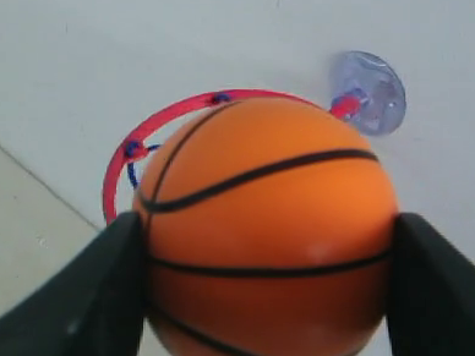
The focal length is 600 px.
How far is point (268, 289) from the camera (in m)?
0.099
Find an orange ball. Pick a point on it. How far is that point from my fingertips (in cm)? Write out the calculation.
Where the fingertips would meet: at (268, 256), depth ~ 12.0 cm
Orange ball: at (266, 206), depth ~ 10.0 cm
Forward = object depth - fingertip depth = 10.0 - 12.0 = -2.0 cm
Right of the fingertips ~ 0.0 cm
Down from the fingertips ~ -1.4 cm
Distance = sqrt(forward**2 + right**2 + down**2) = sqrt((-2.0)**2 + 0.0**2 + (-1.4)**2) = 2.4 cm
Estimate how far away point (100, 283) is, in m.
0.088
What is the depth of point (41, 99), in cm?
48.8
